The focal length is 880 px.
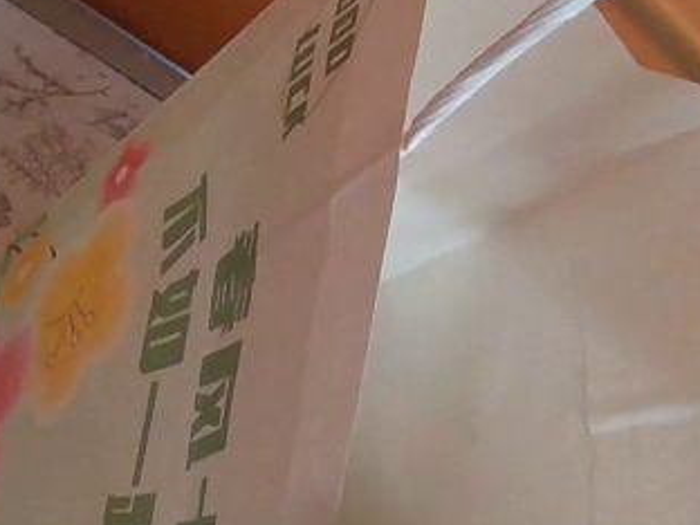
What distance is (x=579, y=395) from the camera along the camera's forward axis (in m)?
0.215

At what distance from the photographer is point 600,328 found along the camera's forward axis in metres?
0.219

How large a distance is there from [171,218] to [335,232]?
67 mm

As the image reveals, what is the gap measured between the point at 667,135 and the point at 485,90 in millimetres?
50

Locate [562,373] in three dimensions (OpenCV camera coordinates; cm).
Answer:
(5.2, 2.8, 22.2)

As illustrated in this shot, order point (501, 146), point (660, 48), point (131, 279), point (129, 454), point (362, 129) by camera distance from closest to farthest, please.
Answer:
1. point (362, 129)
2. point (129, 454)
3. point (131, 279)
4. point (501, 146)
5. point (660, 48)

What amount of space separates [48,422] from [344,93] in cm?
10.4

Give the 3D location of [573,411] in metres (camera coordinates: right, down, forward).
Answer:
(0.053, 0.036, 0.214)

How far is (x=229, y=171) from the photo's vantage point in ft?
0.563

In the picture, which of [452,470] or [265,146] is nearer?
[265,146]

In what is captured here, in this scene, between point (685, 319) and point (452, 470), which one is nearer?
point (685, 319)

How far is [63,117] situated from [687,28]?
302mm

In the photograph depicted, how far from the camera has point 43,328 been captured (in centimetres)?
21.8

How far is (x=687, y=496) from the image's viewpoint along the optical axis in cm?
18.5

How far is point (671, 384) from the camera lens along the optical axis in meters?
0.200

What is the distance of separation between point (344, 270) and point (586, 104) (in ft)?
0.368

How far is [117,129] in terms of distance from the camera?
0.416 m

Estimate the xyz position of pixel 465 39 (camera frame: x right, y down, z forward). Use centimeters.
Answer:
(2.3, -4.4, 18.0)

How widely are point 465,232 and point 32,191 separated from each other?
0.206 m

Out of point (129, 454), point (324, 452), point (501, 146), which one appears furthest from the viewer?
point (501, 146)

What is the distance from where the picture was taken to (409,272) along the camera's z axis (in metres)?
0.276

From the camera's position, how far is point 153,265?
183mm
